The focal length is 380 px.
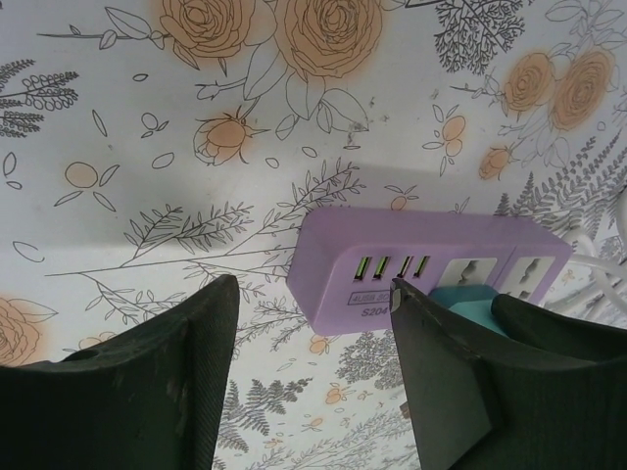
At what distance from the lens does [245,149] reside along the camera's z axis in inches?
5.58

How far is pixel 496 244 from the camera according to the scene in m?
0.185

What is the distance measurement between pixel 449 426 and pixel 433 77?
0.132 metres

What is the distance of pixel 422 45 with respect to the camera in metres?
0.148

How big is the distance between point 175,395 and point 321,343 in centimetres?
14.4

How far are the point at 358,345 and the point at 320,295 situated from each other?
3.71 inches

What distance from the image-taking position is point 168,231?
147 millimetres

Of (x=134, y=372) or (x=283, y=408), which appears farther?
(x=283, y=408)

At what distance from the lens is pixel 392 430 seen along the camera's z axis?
322 millimetres

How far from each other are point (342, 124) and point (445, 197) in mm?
76

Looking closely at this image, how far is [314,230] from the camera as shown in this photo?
0.162 m

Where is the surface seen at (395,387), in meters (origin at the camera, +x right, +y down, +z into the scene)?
(0.063, 0.112, 0.283)

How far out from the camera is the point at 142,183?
0.438 ft

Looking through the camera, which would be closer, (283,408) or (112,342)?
(112,342)

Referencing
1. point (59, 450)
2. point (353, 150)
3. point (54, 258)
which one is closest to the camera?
point (59, 450)

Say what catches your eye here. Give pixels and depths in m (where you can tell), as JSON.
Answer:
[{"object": "white cable", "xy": [598, 255]}, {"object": "teal plug", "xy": [460, 305], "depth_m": 0.173}]

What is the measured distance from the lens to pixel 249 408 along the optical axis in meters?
0.226

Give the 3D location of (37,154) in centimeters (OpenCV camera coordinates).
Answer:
(-8.3, -2.5, 11.6)
